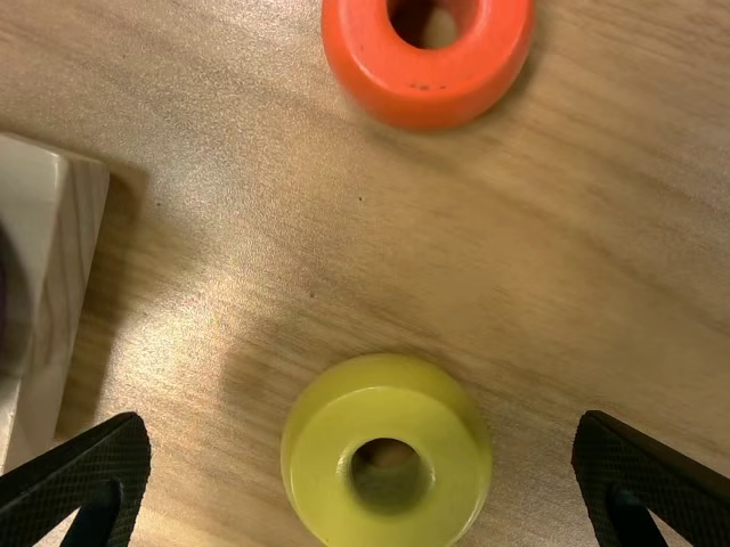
Please estimate how far the spot at (363,162) lies from the spot at (461,233). Report lengths in millimetres. Roughly is fine. Number only. 29
Please estimate how far the spot at (475,238) lies from the spot at (448,245). Report lengths in millimetres. Roughly is fine. Number only. 7
Please estimate how far the spot at (341,112) lies from the spot at (33,119). Report lengths in millimetres. Roughly is fine. Number only. 79
distance camera the spot at (448,245)
Report lengths in millimetres. Roughly is fine. Number only. 109
What is the distance between the camera and the spot at (461,233) (millimetres)? Roughly is fine. Number only. 108
Give me the range from the camera to the spot at (363,162). Report lengths in millimetres. Roughly is fine. Number only. 108
How far into the scene is the spot at (330,393), counting from the camera (millimetres)? Roughly is fine. Number only. 96
How much distance separates the camera from the spot at (341,112) (millimetres)? Roughly is fine. Number only. 106
